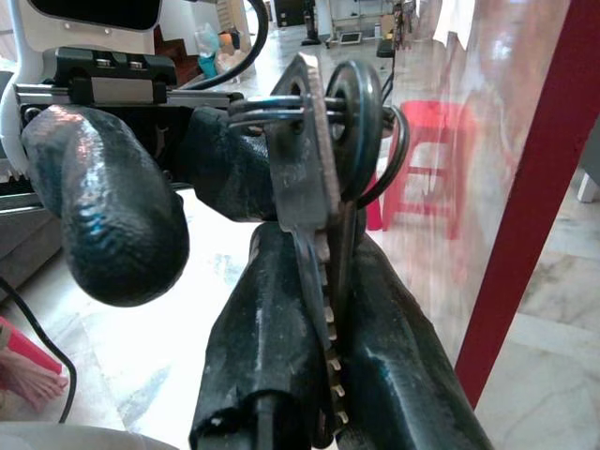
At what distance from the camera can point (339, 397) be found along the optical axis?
0.06 m

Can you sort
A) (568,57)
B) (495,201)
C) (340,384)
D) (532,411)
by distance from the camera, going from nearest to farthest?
(340,384) → (568,57) → (495,201) → (532,411)

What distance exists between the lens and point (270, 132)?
0.235 ft

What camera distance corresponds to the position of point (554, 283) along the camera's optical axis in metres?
1.07

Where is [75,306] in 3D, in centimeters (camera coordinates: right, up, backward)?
(-78.8, -30.2, -132.3)

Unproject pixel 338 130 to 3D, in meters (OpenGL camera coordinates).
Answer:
(0.007, 0.016, -0.065)

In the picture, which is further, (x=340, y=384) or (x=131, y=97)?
(x=131, y=97)

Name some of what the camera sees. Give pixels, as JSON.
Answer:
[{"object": "ring", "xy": [337, 112]}]

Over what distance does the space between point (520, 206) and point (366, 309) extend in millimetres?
108

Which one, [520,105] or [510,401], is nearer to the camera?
[520,105]

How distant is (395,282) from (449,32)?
0.752ft

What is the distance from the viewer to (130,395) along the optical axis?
993 millimetres

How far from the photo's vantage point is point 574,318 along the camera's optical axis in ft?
3.20

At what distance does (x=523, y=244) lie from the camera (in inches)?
5.86

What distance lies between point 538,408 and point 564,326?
242 mm

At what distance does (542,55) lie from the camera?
0.12 m

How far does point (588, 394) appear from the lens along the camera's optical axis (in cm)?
84.2

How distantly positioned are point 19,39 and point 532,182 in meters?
0.19
